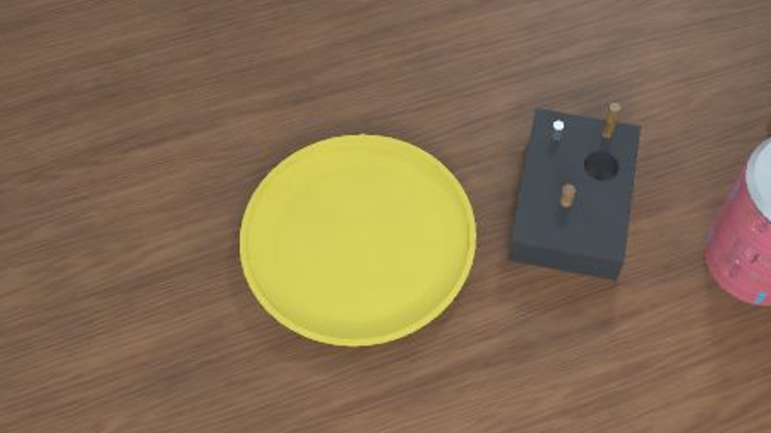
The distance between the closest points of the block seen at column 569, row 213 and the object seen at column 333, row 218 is 23 millimetres.
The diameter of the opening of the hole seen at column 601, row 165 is 24 millimetres.
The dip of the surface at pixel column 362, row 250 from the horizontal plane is 0°.
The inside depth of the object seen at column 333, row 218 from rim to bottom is 10 millimetres.
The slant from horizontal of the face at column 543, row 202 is 0°.
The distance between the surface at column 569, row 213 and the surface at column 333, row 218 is 166 millimetres.
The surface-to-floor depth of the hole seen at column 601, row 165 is 9 millimetres.
